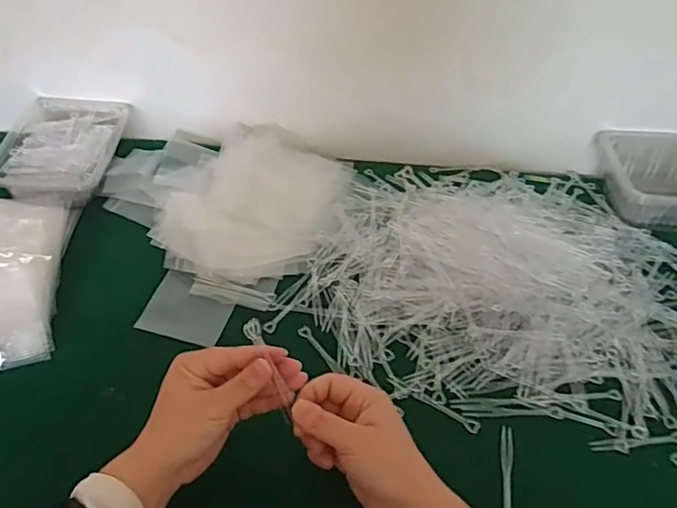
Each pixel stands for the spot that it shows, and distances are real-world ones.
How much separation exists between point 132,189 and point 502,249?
41.4 centimetres

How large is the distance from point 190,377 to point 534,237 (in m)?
0.368

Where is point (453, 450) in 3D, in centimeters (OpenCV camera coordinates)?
(9.4, 16.2, 49.7)

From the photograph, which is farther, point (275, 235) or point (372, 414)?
point (275, 235)

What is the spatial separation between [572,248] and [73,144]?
1.832ft

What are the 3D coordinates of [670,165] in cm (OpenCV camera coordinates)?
(39.8, -10.6, 76.7)

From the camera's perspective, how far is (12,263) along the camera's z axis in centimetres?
51.5

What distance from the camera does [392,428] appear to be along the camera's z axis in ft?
1.366

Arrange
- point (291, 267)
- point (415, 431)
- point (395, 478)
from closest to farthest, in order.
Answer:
point (395, 478), point (415, 431), point (291, 267)

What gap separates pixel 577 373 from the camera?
554mm

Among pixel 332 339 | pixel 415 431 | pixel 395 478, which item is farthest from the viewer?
pixel 332 339

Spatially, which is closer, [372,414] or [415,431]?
[372,414]

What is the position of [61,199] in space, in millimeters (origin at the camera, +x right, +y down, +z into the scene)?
(-304, -60, 627)

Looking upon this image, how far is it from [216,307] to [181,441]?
199 mm

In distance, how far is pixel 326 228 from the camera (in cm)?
65.6

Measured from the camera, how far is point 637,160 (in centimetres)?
76.3

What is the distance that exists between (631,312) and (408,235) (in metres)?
0.224

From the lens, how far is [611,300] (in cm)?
60.9

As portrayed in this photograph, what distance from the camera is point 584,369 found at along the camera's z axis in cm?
55.7

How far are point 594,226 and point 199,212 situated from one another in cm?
43.4

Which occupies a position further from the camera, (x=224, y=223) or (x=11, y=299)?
(x=224, y=223)

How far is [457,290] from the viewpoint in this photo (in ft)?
1.907

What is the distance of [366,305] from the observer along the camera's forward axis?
581 millimetres
